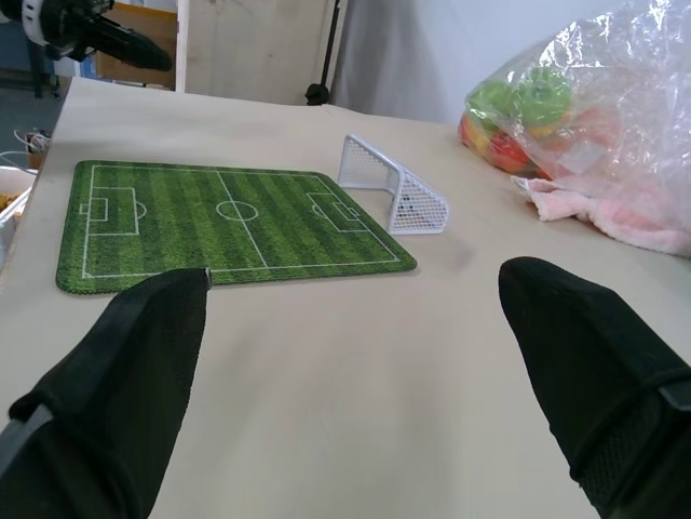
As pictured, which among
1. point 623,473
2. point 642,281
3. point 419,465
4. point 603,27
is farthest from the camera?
point 603,27

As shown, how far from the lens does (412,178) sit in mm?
345

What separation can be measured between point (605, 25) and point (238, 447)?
58.5 centimetres

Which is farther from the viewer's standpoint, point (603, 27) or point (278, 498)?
point (603, 27)

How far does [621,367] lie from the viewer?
0.205 feet

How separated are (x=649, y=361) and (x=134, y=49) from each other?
17.41 inches

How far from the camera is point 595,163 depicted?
55.6cm

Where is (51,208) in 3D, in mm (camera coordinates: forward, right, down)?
(293, -199, -33)

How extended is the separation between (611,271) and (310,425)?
34.8 cm

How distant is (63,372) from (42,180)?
13.19 inches

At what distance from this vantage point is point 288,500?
14.4 cm

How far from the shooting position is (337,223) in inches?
14.23

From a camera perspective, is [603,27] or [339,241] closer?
[339,241]

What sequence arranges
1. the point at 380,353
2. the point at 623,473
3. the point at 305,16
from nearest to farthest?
1. the point at 623,473
2. the point at 380,353
3. the point at 305,16

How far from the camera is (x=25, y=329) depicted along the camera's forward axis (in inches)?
7.63

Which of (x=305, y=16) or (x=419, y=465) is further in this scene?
(x=305, y=16)

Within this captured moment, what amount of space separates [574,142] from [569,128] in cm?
2.0

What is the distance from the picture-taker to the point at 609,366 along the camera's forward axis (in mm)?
65

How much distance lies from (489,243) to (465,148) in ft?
1.371

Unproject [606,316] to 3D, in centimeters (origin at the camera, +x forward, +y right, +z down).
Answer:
(6.9, 4.4, 1.0)

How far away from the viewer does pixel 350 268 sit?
0.978ft

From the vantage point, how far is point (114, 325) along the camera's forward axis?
0.223 ft

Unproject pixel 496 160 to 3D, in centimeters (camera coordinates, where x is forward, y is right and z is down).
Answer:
(66.5, 24.5, -14.9)
